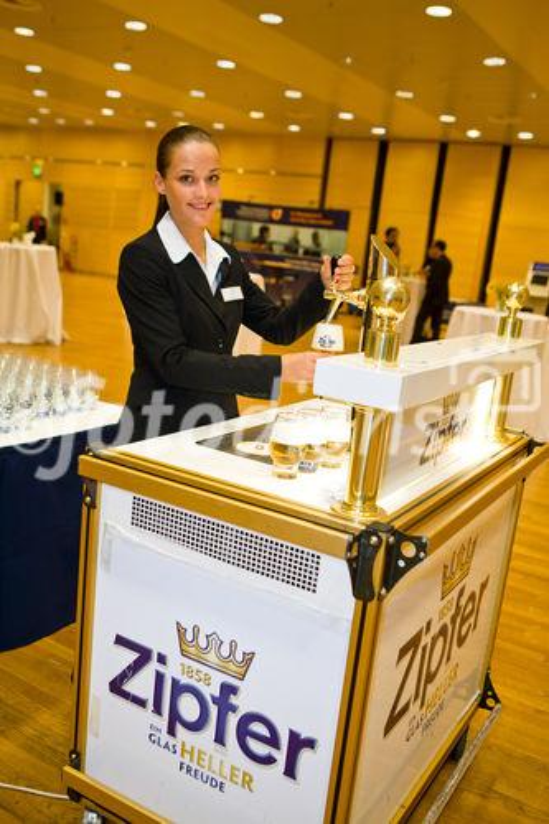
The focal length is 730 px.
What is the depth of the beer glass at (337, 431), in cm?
154.5
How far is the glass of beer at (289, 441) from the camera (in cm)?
138.5
